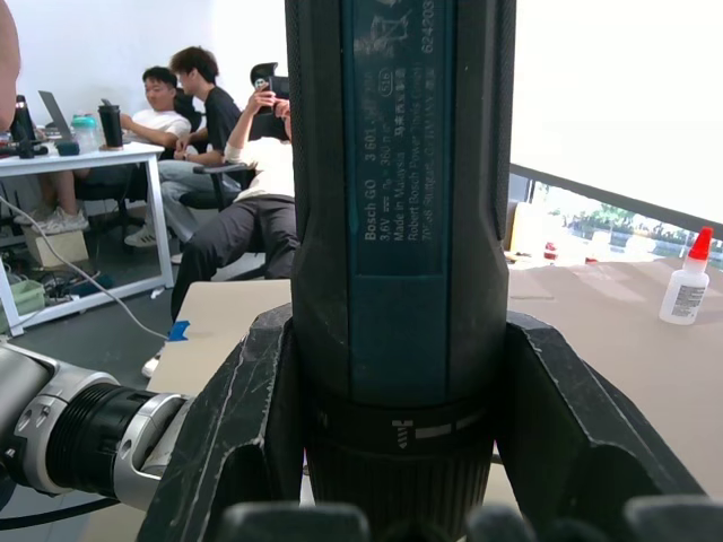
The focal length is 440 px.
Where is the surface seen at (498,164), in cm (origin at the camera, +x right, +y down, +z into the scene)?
(2.0, -1.5, 6.5)

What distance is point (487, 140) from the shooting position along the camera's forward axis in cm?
6.3

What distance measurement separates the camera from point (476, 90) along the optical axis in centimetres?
6.1

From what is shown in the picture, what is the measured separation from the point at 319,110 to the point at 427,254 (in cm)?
2.6

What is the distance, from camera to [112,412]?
0.228m

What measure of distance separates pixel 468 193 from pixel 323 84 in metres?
0.025

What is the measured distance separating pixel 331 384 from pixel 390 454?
0.015 meters

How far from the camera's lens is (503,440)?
7.9 cm

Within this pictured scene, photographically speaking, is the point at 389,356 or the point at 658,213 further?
the point at 658,213

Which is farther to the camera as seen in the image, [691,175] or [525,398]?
[691,175]

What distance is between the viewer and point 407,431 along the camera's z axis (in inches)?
2.79

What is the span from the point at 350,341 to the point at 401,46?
0.139 ft

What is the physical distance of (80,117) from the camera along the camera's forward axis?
1.642 meters

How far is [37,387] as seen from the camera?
0.241 meters

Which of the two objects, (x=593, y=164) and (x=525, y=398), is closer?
(x=525, y=398)

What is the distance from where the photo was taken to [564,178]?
3.790 ft

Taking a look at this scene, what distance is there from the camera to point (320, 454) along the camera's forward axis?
0.080 m

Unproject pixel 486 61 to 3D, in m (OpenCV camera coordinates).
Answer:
(0.017, -0.028, 0.061)

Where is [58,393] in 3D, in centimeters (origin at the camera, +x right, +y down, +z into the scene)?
(-16.1, 6.8, 23.2)
